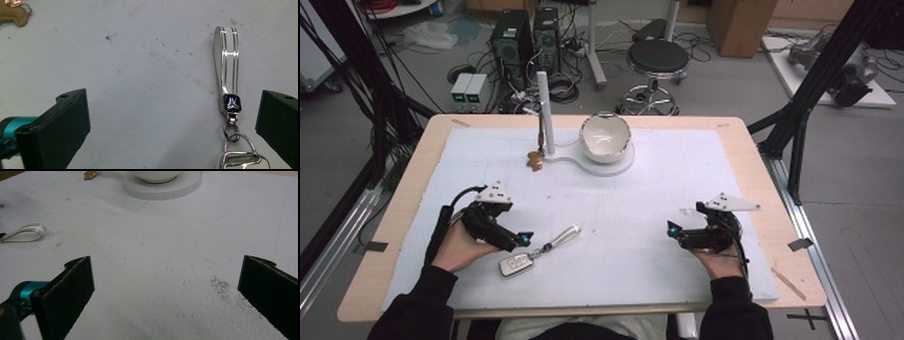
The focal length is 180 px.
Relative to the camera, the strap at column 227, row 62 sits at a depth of 16 cm.
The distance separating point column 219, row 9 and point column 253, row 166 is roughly 18 cm.
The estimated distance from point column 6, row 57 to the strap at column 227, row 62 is 21 cm.
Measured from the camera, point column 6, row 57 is 17 cm away.
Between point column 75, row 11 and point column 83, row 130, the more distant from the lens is point column 75, row 11.
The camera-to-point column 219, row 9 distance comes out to 21 cm.
